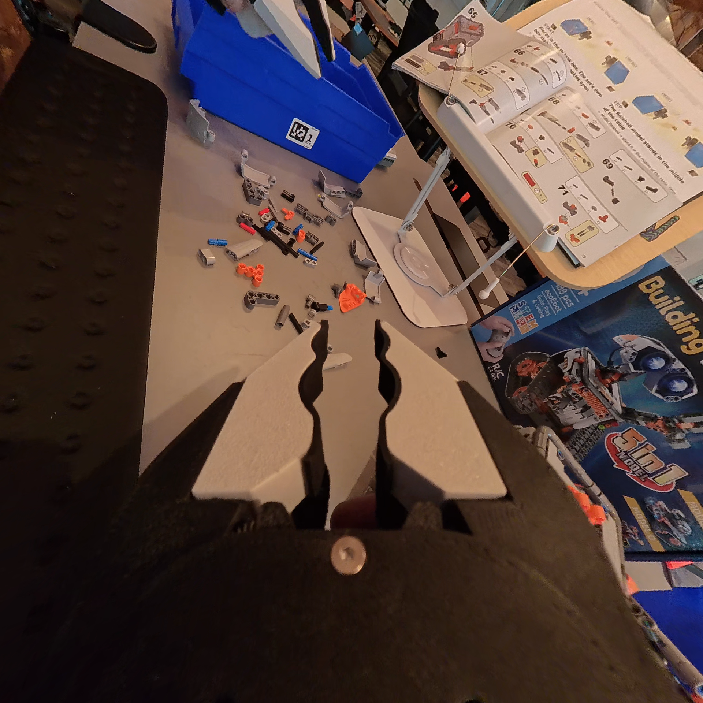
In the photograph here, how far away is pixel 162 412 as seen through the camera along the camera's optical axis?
18.7 centimetres

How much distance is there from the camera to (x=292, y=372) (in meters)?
0.097

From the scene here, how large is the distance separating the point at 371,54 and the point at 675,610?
674.7 centimetres

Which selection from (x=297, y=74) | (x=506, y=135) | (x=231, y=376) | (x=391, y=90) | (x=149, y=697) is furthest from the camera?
(x=391, y=90)

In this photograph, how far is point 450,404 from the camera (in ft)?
0.280

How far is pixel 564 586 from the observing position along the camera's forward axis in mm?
49

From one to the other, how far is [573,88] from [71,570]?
1.932 feet

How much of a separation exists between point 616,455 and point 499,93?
41.4 centimetres

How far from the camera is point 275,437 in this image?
0.245 ft

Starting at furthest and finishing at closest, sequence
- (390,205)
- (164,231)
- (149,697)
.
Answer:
(390,205), (164,231), (149,697)

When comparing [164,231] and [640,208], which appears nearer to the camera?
[164,231]

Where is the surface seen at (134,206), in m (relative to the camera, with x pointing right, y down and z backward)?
(-0.165, -0.111, -0.225)

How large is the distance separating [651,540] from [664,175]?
37.4 cm

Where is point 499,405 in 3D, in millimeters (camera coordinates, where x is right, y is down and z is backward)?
(213, 78, -424)

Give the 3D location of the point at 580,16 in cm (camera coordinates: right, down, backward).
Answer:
(27.7, -40.6, -35.7)

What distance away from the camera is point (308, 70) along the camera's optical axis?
25.8cm

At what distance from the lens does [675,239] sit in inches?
12.24

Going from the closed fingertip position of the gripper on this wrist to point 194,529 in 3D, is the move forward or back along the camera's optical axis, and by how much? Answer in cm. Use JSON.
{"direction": "back", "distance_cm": 9.6}

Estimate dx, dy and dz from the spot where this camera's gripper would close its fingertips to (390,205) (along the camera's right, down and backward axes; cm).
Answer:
(7.2, -25.9, -40.0)

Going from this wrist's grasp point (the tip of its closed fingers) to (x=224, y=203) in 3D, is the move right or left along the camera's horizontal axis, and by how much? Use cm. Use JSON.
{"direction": "left", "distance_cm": 13.4}

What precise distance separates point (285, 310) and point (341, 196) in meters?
0.271

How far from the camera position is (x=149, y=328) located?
200 mm

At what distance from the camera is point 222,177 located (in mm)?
327

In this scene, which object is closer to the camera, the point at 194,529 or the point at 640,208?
the point at 194,529

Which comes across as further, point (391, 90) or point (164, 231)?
point (391, 90)

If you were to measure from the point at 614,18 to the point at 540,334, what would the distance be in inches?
15.31

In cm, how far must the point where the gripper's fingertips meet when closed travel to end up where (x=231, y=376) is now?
12.1
